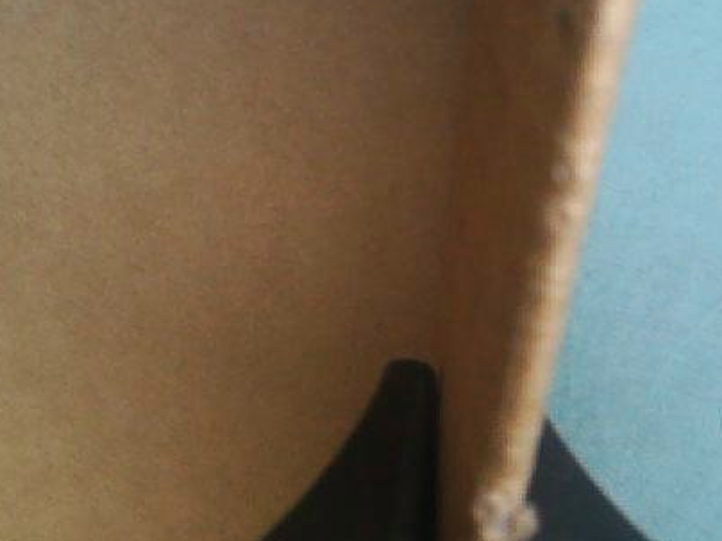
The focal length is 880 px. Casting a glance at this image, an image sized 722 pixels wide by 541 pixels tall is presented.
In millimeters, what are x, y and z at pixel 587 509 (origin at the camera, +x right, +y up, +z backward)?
(21, -22, -84)

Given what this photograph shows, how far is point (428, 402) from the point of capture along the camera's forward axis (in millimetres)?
107

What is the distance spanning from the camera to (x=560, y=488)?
8.9 centimetres

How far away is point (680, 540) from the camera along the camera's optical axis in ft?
1.00

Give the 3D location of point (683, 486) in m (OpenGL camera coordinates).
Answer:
(0.111, -0.074, -0.304)

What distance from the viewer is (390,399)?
0.350 feet

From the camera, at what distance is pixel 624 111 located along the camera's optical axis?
1.001 ft

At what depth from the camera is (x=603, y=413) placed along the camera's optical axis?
306 mm

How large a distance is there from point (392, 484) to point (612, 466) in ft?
0.78

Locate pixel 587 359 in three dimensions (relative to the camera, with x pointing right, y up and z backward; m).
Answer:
(0.079, -0.031, -0.306)

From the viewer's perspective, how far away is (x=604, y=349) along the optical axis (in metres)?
0.31

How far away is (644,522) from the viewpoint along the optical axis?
0.30 m

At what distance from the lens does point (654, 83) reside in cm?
30.5
